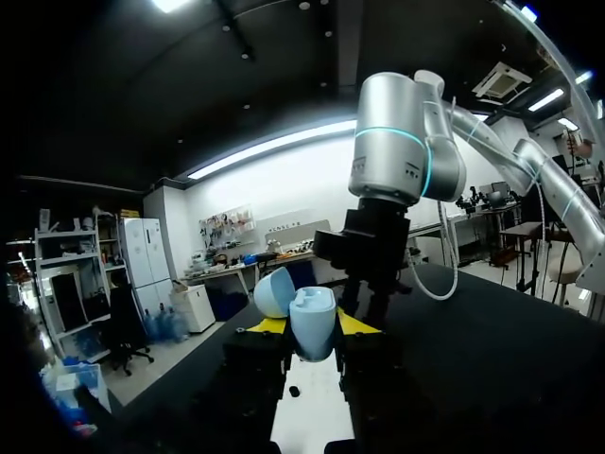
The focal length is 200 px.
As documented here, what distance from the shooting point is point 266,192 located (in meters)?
3.232

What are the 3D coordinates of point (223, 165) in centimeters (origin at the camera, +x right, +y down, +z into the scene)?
(-157.0, -123.1, 294.9)

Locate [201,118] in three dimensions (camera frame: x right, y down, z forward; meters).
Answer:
(-1.926, -2.002, 2.495)

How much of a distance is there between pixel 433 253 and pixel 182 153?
4.800 meters

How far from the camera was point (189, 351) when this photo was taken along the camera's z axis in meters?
1.653

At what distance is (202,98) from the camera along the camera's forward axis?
209.6 centimetres

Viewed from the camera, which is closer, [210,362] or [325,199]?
[210,362]

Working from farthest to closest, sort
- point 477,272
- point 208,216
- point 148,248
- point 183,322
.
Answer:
point 208,216 → point 148,248 → point 183,322 → point 477,272

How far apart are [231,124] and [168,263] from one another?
8.831ft

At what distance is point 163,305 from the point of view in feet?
7.534

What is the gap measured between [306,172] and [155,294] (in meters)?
3.203

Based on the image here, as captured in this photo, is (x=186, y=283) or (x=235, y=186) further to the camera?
(x=235, y=186)

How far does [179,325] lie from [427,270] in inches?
108.32

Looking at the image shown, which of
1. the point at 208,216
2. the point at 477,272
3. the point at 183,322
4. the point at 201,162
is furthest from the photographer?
the point at 208,216

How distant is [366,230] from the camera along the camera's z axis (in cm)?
22.6

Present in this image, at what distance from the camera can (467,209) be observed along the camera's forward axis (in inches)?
90.22

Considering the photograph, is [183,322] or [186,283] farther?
[186,283]

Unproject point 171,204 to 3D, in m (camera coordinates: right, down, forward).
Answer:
(-2.742, -0.629, 3.010)

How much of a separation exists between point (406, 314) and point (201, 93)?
3.360m

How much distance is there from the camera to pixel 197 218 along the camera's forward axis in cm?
339.7

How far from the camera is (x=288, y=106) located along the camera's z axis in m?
2.832

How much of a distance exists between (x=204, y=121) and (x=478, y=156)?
5.091 meters

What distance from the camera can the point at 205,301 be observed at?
242.9 cm
